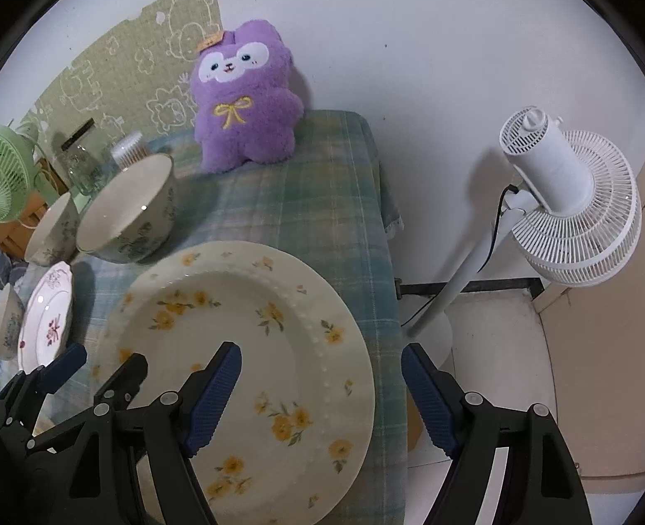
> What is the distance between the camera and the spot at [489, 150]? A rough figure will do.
0.40 m
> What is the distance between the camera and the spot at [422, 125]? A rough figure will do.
0.38 m
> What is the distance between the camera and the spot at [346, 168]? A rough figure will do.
0.26 m
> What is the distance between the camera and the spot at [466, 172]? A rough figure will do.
0.45 m
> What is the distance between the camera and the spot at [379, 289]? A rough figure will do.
0.18 m
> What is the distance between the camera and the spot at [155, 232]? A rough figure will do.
0.19 m
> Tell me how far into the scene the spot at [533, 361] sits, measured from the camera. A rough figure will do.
0.74 m
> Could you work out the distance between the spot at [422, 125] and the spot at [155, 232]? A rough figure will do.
0.43 m
